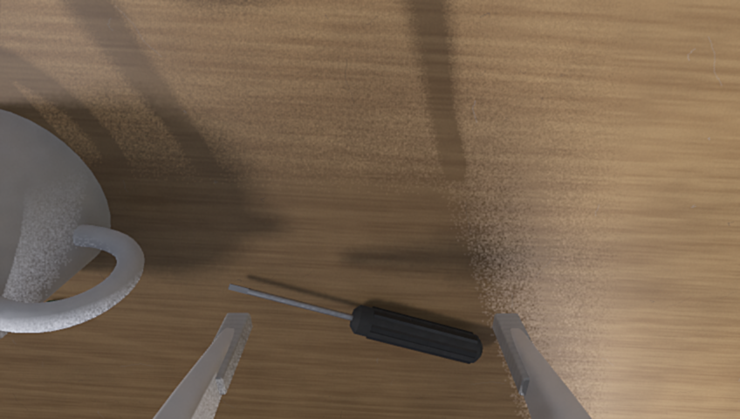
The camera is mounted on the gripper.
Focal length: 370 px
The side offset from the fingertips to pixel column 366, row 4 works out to 0.2 cm left.
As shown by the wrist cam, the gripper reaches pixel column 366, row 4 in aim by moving up.
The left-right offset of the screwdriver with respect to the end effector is 1.3 cm right.
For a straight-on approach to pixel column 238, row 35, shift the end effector 5.2 cm left and 10.6 cm up.
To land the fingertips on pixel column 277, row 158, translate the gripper 4.3 cm left, 5.5 cm up and 4.4 cm forward.
